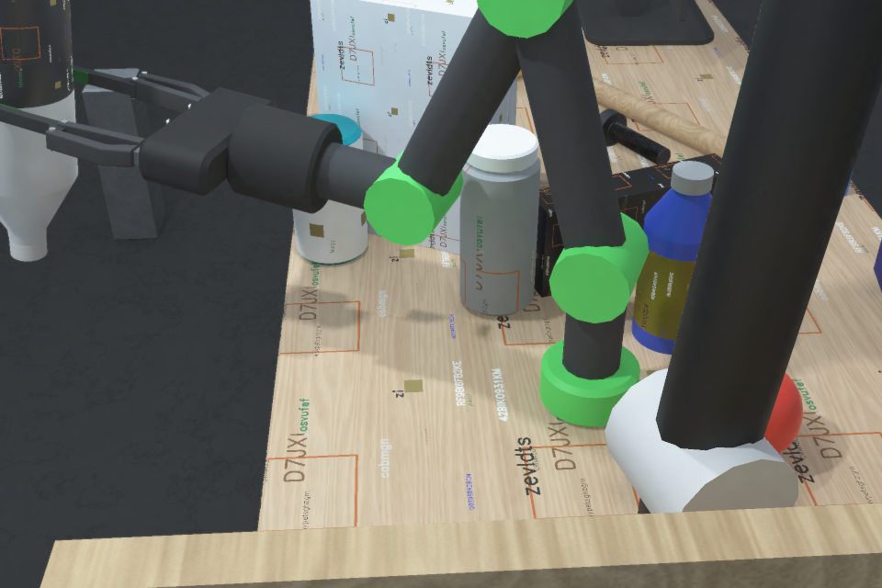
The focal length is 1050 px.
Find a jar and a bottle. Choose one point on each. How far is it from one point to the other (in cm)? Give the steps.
Jar: pixel (500, 221), depth ~ 82.2 cm
Bottle: pixel (671, 255), depth ~ 78.7 cm
Gap in the image plane ~ 12.9 cm
Depth gap = 82.2 - 78.7 = 3.5 cm
Straight-line distance = sqrt(gap in the image plane**2 + depth gap**2) = sqrt(12.9**2 + 3.5**2) = 13.4 cm
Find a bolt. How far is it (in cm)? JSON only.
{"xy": [631, 138], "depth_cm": 109.8}
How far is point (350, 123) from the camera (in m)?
0.909
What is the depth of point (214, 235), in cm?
227.9
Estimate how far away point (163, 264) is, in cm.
218.7
